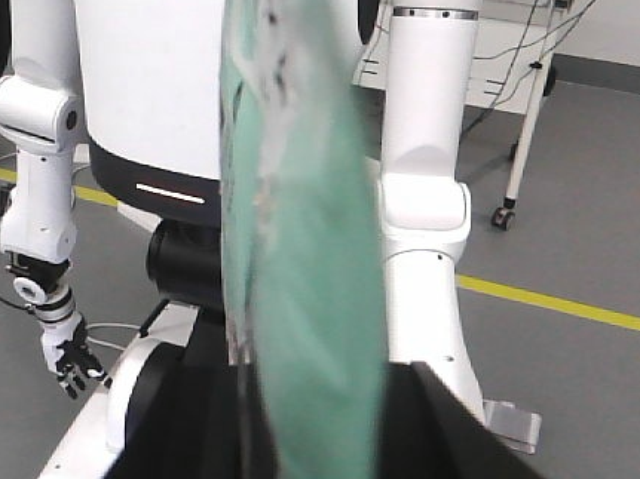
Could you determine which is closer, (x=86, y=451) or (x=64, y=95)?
(x=64, y=95)

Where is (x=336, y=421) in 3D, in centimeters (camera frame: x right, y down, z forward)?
(0.2, 2.0, 8.1)

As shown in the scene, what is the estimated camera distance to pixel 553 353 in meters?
1.834

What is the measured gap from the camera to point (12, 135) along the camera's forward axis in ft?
2.937

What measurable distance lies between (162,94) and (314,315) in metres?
0.667

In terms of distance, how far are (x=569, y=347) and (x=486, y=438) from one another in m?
1.880

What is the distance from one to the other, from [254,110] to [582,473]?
1623mm

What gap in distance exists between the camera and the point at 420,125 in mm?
709

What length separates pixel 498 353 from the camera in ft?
5.957

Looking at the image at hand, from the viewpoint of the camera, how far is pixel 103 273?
1.923 meters

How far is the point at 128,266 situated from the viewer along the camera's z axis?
1.957m

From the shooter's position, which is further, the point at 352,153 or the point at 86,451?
the point at 86,451

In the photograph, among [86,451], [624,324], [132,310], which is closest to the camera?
[86,451]

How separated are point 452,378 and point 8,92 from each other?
2.024 ft

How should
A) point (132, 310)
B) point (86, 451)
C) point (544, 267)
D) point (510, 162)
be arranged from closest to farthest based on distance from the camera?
point (86, 451)
point (132, 310)
point (544, 267)
point (510, 162)

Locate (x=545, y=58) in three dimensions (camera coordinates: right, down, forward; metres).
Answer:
(0.635, -0.512, 2.084)

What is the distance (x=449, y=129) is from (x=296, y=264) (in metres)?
0.665

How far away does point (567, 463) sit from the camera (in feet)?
5.120

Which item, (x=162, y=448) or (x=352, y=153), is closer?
(x=352, y=153)

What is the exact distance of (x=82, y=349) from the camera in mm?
1156

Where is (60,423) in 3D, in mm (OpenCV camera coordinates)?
(-535, 380, 1508)

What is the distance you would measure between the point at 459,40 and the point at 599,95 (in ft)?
9.425

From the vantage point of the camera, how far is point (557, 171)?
265.1cm
